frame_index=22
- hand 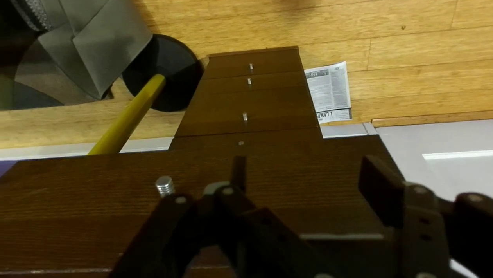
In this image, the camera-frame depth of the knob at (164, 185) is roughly 20.4 cm.
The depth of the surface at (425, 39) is 106.8 cm.
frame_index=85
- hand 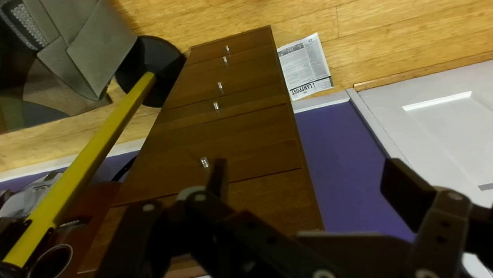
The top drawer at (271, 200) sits 41.9 cm from the camera.
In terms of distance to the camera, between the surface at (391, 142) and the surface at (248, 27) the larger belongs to the surface at (248, 27).
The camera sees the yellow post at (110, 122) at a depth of 93.3 cm.
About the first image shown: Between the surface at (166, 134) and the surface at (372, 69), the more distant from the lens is the surface at (166, 134).
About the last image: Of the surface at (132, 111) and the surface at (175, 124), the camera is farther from the surface at (132, 111).
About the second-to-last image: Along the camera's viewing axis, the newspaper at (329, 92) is 120.5 cm out.
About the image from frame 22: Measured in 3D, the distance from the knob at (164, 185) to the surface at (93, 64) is 90.7 cm.
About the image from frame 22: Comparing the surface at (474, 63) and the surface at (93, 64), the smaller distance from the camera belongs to the surface at (93, 64).
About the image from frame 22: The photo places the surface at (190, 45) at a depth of 110.9 cm.
